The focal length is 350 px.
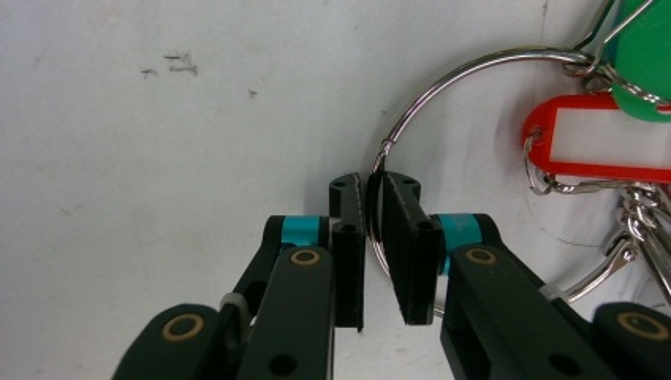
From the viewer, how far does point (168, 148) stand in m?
0.102

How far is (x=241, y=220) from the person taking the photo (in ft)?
0.358

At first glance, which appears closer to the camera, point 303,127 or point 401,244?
point 401,244

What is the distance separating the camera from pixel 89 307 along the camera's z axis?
0.117 m

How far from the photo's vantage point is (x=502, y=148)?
4.06 inches

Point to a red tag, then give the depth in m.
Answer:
(602,138), 0.091 m

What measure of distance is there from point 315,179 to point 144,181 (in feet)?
0.171

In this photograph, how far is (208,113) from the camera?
0.099m

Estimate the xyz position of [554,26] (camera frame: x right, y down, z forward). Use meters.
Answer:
(0.060, -0.045, 0.093)

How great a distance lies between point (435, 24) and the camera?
3.65 inches

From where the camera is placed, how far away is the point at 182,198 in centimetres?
10.6

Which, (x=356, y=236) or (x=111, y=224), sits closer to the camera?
(x=356, y=236)

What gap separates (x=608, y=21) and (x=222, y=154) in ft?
0.371

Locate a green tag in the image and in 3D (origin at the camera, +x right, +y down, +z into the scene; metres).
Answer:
(648, 56), at (0.076, -0.032, 0.083)

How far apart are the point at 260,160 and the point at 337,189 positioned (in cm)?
3.0

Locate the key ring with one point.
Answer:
(443,87)

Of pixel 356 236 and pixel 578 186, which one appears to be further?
pixel 578 186

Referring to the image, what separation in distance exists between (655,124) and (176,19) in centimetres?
12.8

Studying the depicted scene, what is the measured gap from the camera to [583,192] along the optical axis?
0.324 ft

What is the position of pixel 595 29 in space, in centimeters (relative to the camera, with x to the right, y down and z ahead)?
(7.0, -4.3, 9.1)
